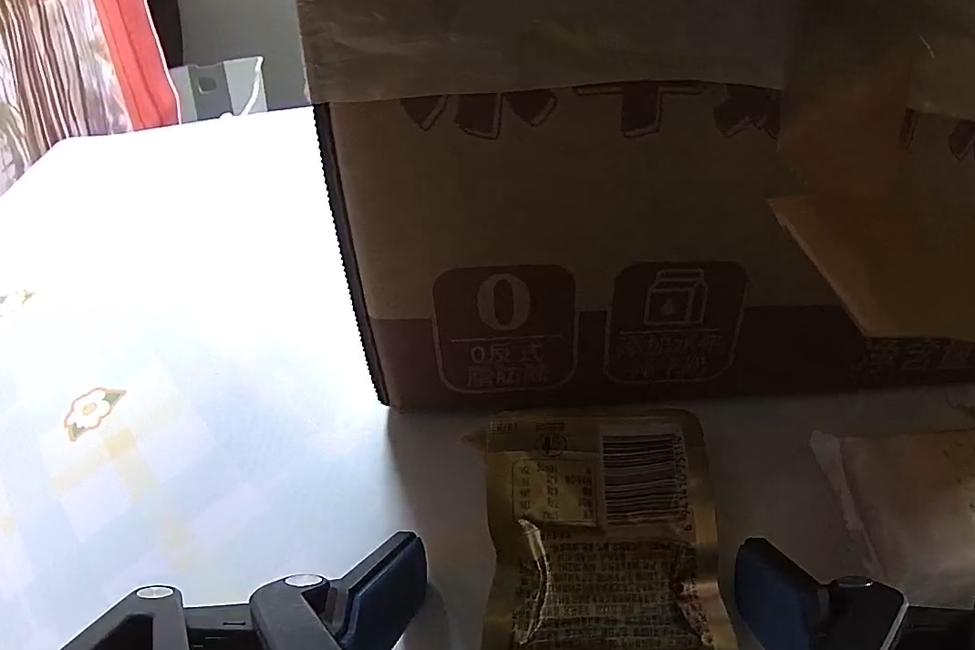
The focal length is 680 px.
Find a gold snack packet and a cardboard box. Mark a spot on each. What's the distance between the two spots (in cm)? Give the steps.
Gold snack packet: pixel (606, 565), depth: about 15.6 cm
Cardboard box: pixel (773, 156), depth: about 14.2 cm
Offset in the image plane: about 10.1 cm
Depth offset = 15.6 - 14.2 = 1.4 cm
Total distance = sqrt(offset in the image plane^2 + depth offset^2) = sqrt(10.1^2 + 1.4^2) = 10.2 cm
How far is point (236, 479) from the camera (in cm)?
17.9
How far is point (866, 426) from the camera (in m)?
0.20
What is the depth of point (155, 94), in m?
0.56
